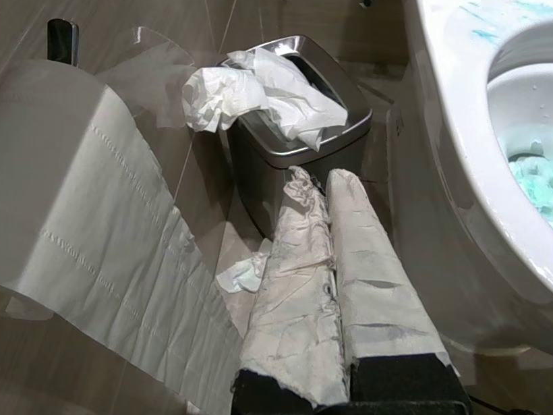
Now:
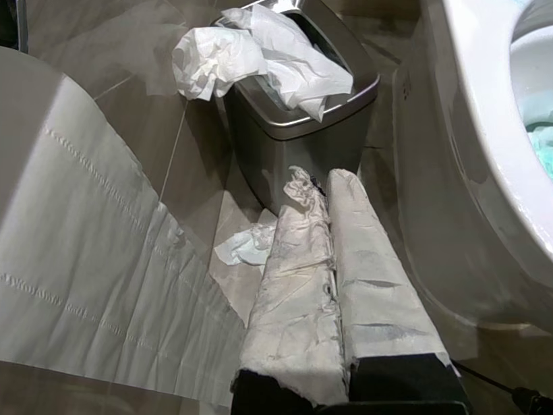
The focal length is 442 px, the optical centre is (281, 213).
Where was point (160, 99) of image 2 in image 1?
[170, 131]
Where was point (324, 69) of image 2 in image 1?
[321, 104]
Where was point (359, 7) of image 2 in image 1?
[354, 53]
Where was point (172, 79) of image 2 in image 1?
[181, 112]
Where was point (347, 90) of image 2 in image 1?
[342, 123]
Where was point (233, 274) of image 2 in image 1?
[234, 301]
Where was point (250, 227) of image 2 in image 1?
[251, 256]
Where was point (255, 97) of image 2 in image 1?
[257, 130]
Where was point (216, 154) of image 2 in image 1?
[220, 186]
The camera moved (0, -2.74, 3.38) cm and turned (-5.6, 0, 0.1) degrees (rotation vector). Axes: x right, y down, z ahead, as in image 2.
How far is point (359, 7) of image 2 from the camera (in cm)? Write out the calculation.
Match in image 1: (354, 53)
Lens distortion: small
With the camera's turn undone = (354, 53) rotated by (5.6, 0, -0.1) degrees = (357, 2)
Disparity in y = 2 - 7 = -5 px, too small to triangulate
Estimated depth ≈ 105.2 cm
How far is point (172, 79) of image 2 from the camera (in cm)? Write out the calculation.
Match in image 1: (181, 112)
Lens distortion: small
With the camera's turn undone = (181, 112) rotated by (5.6, 0, -0.1) degrees = (178, 66)
Disparity in y = 66 - 79 = -13 px
Pixels from centre = 66 - 213 = -147 px
Depth = (focal length × move down - pixels from centre × move ahead) / disparity = (442 × (-2.74) - (-147) × 3.38) / (-13) = (-1211.08 - (-496.86)) / (-13) = -714.22 / (-13) = 54.9 cm
